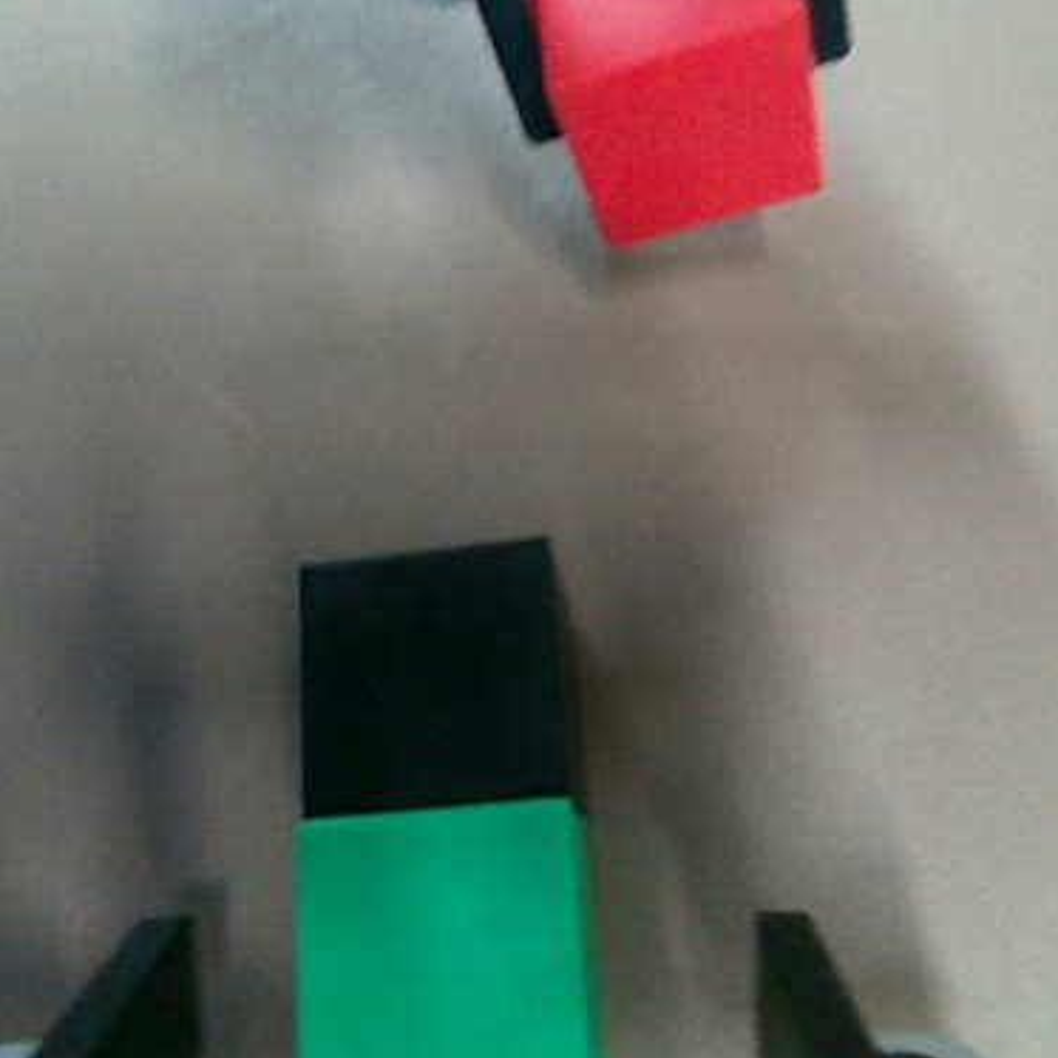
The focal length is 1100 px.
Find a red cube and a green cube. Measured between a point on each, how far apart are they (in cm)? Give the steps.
Red cube: pixel (670, 1), depth ≈ 15.9 cm
Green cube: pixel (443, 923), depth ≈ 13.3 cm
Difference across the image ≈ 12.9 cm
Depth difference = 15.9 − 13.3 = 2.6 cm
Straight-line distance = √(difference across the image² + depth difference²) = √(12.9² + 2.6²) = 13.2 cm
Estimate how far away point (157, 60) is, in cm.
23.6
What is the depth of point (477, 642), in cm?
14.4
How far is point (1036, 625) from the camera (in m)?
0.17
